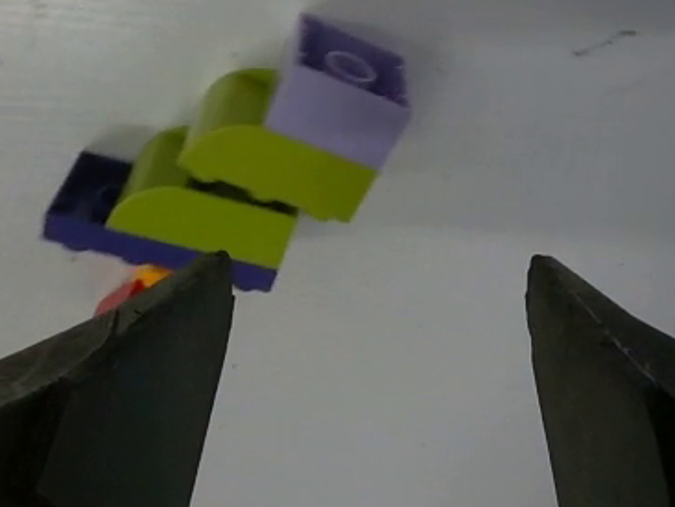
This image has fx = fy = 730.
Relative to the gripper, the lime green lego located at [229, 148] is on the left.
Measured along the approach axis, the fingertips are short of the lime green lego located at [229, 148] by 1.5 inches.
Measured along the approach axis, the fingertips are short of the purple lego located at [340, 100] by 1.7 inches.
